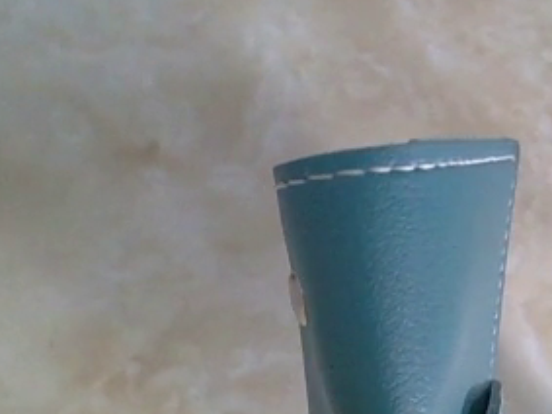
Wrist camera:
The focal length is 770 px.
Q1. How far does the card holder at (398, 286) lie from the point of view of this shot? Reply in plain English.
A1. The card holder at (398, 286) is at a depth of 8.3 cm.

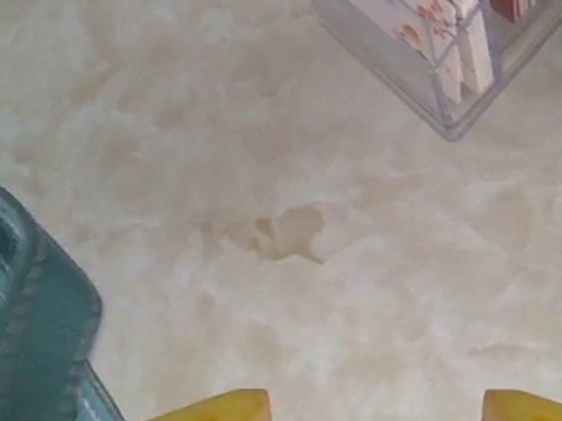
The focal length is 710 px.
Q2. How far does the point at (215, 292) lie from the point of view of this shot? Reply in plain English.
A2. The point at (215, 292) is at a depth of 35.7 cm.

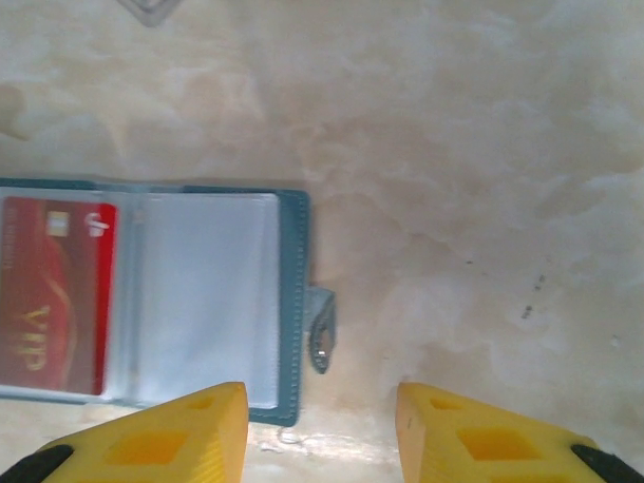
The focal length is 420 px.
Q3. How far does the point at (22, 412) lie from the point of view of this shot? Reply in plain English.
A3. The point at (22, 412) is at a depth of 19.5 cm.

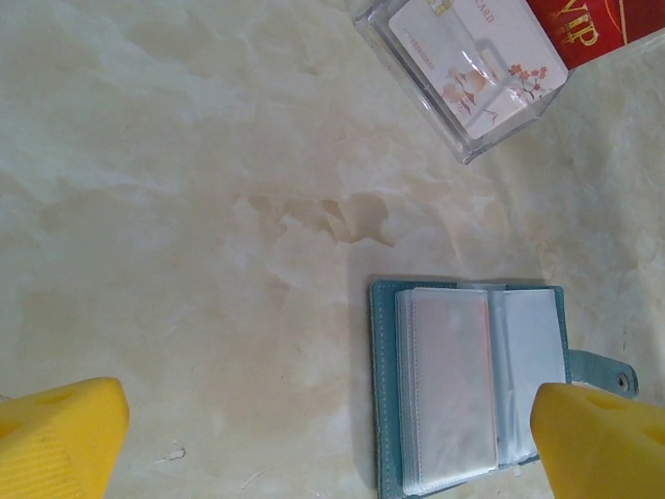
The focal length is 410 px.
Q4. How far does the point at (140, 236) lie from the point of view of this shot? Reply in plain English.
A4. The point at (140, 236) is at a depth of 15.1 cm.

